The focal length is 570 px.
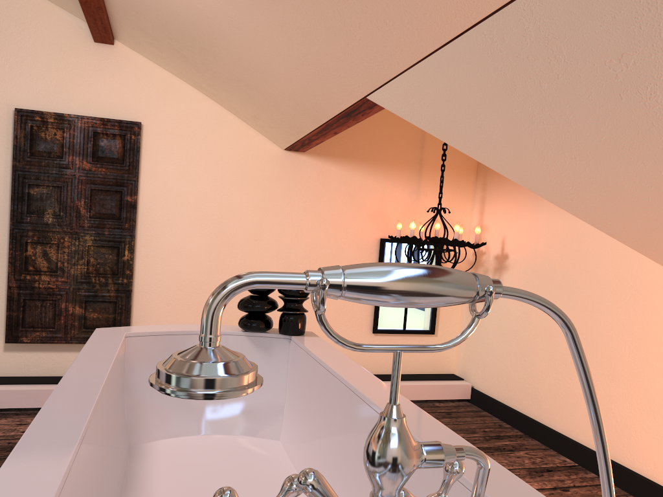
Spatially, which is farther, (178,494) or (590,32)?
(178,494)

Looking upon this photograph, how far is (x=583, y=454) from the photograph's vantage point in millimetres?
2797

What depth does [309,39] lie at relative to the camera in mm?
1961

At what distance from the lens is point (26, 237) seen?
314cm

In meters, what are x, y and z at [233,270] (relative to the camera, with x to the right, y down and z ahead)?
(-0.60, -0.01, 3.52)

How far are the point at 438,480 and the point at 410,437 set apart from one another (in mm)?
681

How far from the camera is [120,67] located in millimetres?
3283

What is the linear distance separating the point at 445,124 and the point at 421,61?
8.0 inches

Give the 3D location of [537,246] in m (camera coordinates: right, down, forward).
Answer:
(1.16, -0.14, 3.24)

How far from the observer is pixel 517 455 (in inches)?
114

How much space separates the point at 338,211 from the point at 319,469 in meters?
2.24

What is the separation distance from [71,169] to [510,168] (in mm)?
2518

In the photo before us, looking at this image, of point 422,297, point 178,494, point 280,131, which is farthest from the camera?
point 280,131

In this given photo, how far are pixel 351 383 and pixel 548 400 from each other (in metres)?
1.99

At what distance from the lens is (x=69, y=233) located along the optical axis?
3201 mm

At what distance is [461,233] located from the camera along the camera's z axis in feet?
12.0

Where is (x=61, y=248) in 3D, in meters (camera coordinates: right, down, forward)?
(-1.51, -0.13, 3.20)

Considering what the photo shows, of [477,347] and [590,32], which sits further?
[477,347]

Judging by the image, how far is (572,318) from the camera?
115 inches

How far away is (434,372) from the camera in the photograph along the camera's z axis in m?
3.99

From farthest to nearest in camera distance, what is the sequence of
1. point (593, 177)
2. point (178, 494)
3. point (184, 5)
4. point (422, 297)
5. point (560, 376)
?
point (560, 376), point (184, 5), point (178, 494), point (593, 177), point (422, 297)

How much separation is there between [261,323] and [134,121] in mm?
1806

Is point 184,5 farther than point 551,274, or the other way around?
point 551,274
